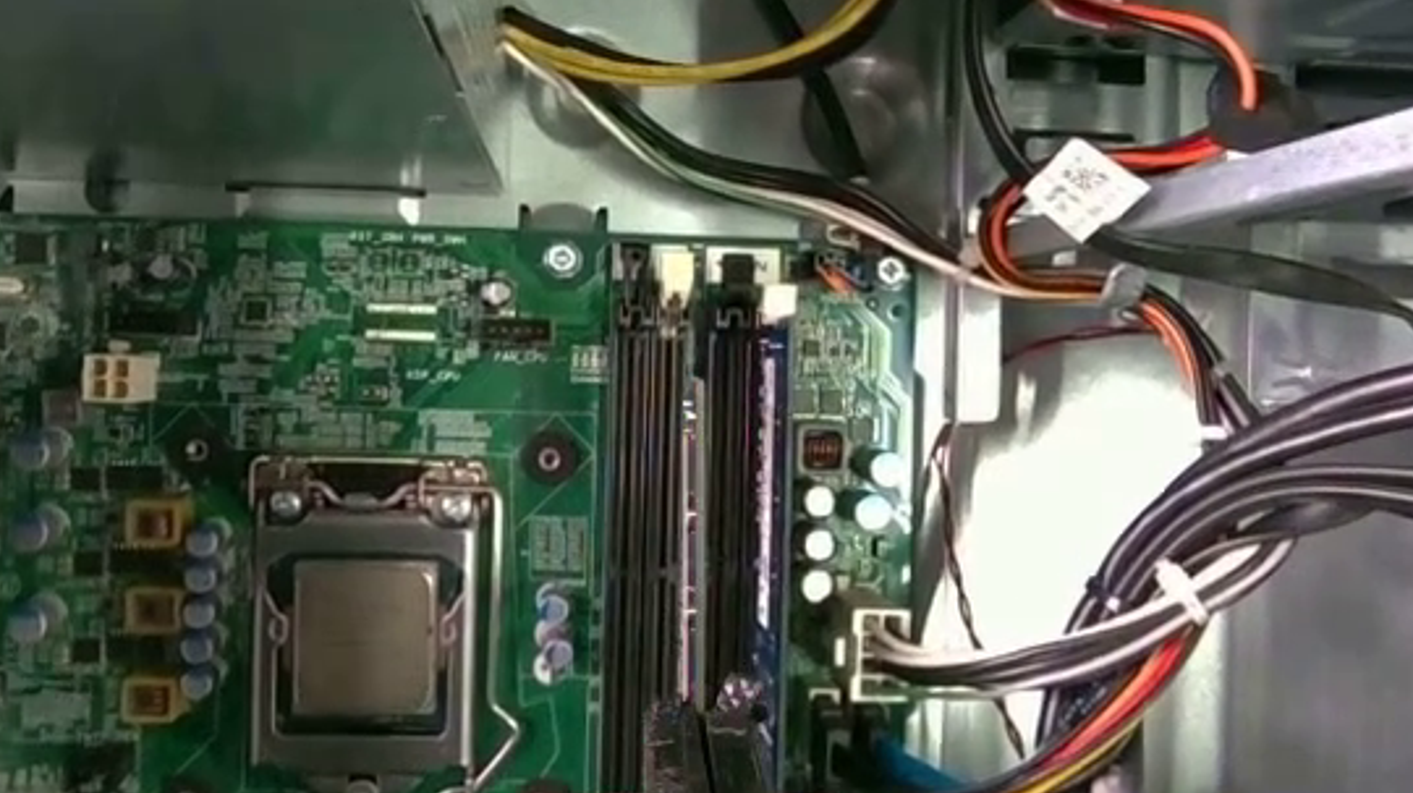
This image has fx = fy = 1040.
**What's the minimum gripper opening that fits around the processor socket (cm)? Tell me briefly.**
Best guess: 3.0 cm.

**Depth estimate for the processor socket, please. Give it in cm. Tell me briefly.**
Somewhere near 21.7 cm.

